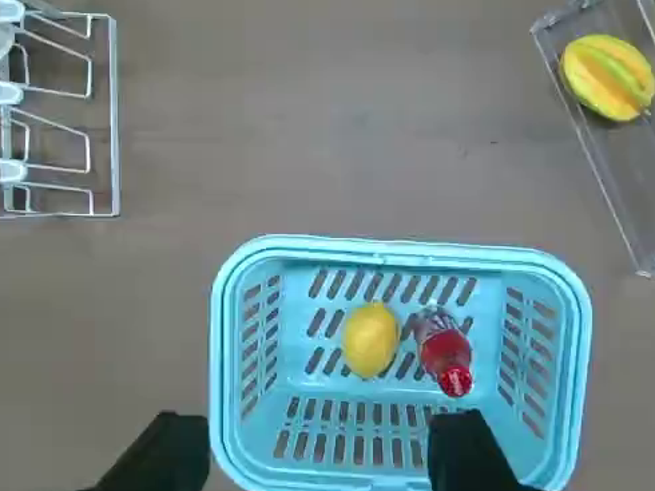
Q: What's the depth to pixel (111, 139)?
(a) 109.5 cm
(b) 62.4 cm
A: b
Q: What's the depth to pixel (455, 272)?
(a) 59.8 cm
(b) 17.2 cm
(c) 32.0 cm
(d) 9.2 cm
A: a
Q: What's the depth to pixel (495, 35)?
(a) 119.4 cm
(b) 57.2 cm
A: b
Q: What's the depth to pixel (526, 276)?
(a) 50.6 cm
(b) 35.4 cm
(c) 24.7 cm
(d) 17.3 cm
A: a
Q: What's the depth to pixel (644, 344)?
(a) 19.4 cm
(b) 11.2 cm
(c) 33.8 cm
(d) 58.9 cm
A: d
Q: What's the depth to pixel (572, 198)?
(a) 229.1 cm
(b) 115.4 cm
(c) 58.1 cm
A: c
